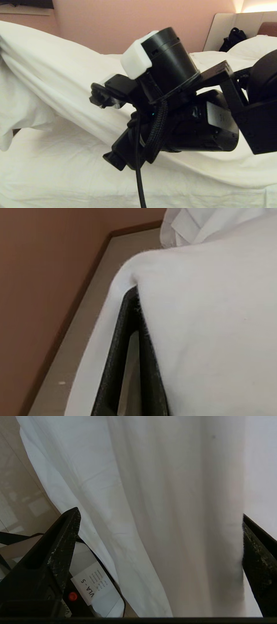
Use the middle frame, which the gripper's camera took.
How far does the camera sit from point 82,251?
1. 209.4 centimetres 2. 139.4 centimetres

1.

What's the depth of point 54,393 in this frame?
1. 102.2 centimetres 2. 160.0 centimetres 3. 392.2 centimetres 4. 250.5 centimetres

2.

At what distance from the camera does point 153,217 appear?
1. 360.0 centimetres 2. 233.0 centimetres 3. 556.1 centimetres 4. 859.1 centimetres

2.

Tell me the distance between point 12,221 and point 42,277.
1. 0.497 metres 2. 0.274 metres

2.

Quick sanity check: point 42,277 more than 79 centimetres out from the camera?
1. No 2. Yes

2.

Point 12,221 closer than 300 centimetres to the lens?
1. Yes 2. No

1.

